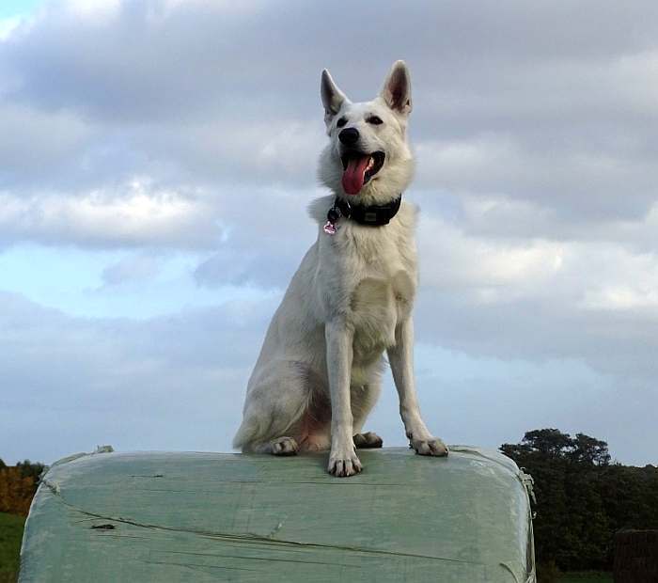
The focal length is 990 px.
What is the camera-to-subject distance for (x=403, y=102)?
5328 millimetres

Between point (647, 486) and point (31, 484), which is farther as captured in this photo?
point (31, 484)

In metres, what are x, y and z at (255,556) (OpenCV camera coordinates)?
(-0.31, 1.13, 4.23)

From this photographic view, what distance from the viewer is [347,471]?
4.67 m

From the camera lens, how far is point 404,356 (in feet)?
17.1

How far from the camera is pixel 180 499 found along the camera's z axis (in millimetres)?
4648

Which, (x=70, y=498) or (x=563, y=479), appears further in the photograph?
(x=563, y=479)

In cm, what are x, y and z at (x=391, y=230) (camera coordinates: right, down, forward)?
(33, -32, 517)

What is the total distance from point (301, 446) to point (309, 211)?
1300 mm

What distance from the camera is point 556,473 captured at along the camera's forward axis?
7.51 meters

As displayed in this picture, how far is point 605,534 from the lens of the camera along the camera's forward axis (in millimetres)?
7809

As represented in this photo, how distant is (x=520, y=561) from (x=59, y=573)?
6.57 feet

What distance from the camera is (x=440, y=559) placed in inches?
162

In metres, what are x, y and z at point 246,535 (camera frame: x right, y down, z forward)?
(-0.36, 1.06, 4.33)

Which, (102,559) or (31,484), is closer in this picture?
(102,559)

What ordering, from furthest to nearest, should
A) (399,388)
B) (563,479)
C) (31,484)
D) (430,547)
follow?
(31,484) > (563,479) > (399,388) > (430,547)

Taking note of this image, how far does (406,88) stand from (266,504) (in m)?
2.31

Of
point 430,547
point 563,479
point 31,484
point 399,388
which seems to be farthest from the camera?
point 31,484

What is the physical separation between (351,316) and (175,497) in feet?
4.08

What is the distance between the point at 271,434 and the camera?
5.36 meters

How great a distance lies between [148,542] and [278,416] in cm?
112

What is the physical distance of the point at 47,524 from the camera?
15.2 feet

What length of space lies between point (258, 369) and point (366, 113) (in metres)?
1.58
